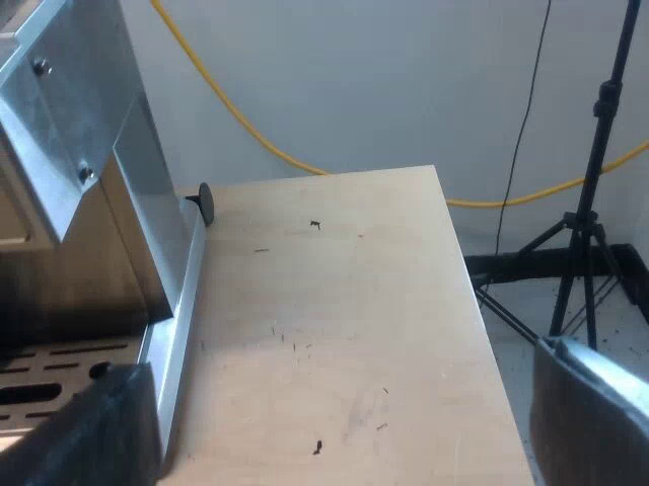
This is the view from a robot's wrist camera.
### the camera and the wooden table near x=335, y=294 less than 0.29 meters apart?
Nope

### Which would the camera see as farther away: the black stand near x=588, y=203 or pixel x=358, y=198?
black stand near x=588, y=203

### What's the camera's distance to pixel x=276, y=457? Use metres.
0.503

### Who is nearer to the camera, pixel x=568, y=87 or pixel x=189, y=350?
pixel x=189, y=350

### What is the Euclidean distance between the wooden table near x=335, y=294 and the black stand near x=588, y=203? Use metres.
0.736

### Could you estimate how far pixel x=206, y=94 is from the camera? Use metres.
1.176

